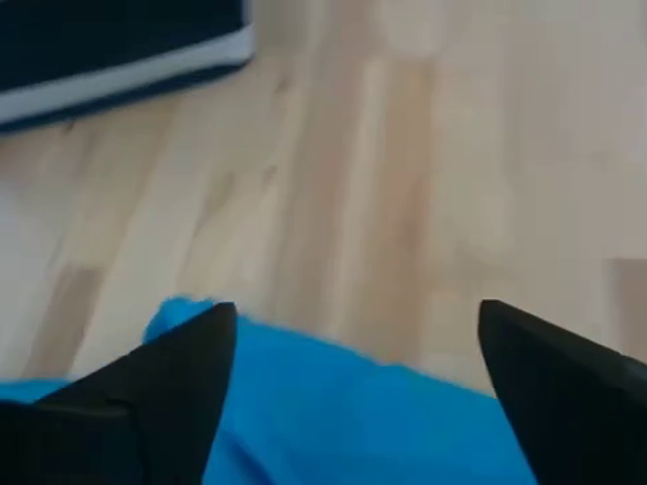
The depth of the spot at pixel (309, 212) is 254 millimeters.
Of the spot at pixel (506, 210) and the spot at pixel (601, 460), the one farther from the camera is the spot at pixel (506, 210).
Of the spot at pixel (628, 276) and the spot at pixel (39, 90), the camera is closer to the spot at pixel (628, 276).
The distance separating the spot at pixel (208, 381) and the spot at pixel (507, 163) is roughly 224 millimeters.
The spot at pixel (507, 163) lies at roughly 253 millimeters from the camera.
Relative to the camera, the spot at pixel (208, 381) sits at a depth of 86 millimeters.
